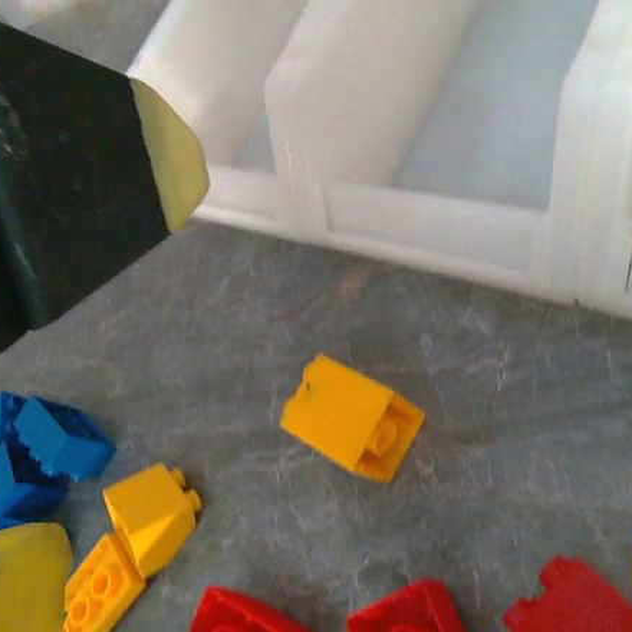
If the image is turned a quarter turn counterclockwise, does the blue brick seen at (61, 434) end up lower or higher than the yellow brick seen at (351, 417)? lower
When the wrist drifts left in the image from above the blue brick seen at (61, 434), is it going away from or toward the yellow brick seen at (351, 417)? away from
